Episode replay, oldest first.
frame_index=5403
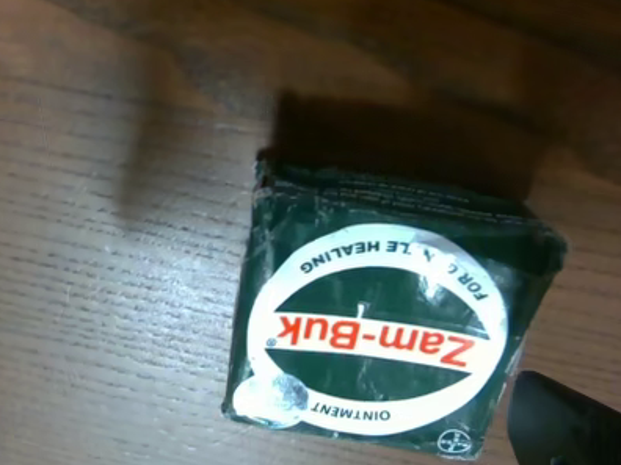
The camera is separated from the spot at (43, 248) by 5.1 inches.
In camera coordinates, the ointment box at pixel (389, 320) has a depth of 4.4 inches.
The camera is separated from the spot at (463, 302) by 4.4 inches.
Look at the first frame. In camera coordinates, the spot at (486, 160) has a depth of 4.9 inches.
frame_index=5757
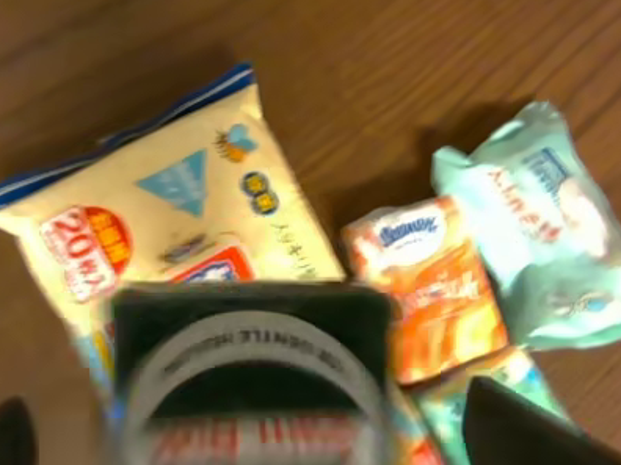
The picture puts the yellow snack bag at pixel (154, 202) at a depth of 8.0 inches.
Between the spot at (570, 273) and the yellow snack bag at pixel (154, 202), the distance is 7.4 inches.
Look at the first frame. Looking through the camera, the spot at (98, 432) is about 6.0 inches away.
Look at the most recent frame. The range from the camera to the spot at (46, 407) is 8.4 inches.
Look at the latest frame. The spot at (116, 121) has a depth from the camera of 9.4 inches.
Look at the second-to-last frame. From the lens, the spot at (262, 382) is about 4.6 inches away.
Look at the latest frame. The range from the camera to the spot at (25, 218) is 7.6 inches.
